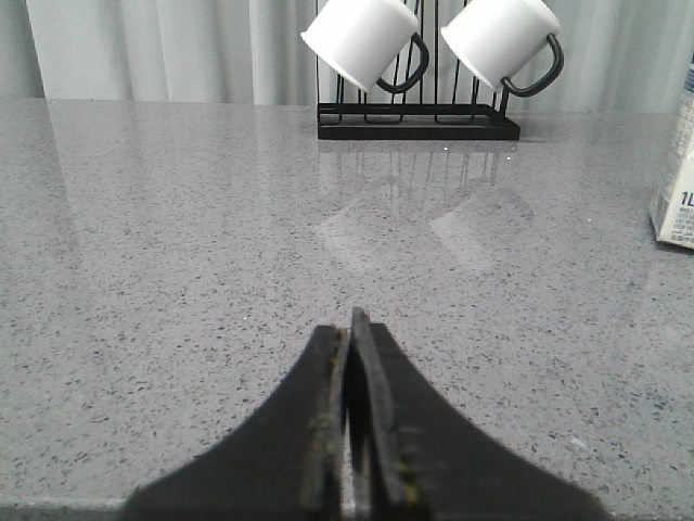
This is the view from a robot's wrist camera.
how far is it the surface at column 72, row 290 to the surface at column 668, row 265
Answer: 35.0 centimetres
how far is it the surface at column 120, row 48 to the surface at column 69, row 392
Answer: 62.8 centimetres
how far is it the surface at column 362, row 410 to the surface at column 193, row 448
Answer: 12.2 centimetres
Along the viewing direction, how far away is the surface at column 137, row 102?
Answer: 75.2 centimetres
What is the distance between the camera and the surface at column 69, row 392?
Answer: 22.0 centimetres
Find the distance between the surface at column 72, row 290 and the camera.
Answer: 29.3 centimetres
